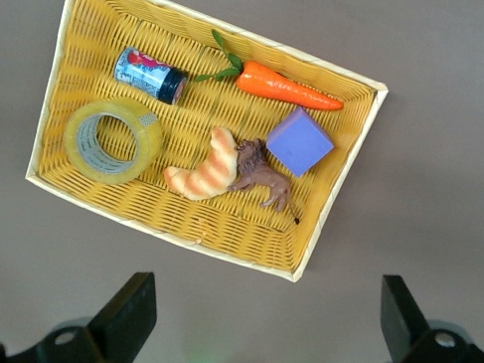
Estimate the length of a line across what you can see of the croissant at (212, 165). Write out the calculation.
True span: about 10.4 cm
Edges: (180, 193), (236, 145)
Span in the image = sqrt((236 - 180)^2 + (193 - 145)^2) = 74 px
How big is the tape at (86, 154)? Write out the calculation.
True span: about 12.0 cm
Edges: (79, 171), (144, 106)
Span in the image = sqrt((144 - 79)^2 + (171 - 106)^2) = 92 px
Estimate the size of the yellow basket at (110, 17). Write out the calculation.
True span: about 38.7 cm
Edges: (50, 75), (340, 186)
Span in the image = sqrt((340 - 50)^2 + (186 - 75)^2) = 311 px
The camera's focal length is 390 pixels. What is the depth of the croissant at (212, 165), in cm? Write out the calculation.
Depth = focal length * true span / span in the image = 390 * 10.4 / 74 = 54.8 cm
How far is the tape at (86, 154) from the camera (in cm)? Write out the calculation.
Depth = focal length * true span / span in the image = 390 * 12.0 / 92 = 50.9 cm
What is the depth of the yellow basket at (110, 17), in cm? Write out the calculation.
Depth = focal length * true span / span in the image = 390 * 38.7 / 311 = 48.5 cm
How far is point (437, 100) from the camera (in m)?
0.536
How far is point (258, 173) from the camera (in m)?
0.528
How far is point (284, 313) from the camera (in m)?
0.616
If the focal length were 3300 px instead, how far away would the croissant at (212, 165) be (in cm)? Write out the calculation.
Depth = focal length * true span / span in the image = 3300 * 10.4 / 74 = 463.8 cm
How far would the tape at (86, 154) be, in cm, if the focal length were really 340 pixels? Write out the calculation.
Depth = focal length * true span / span in the image = 340 * 12.0 / 92 = 44.3 cm
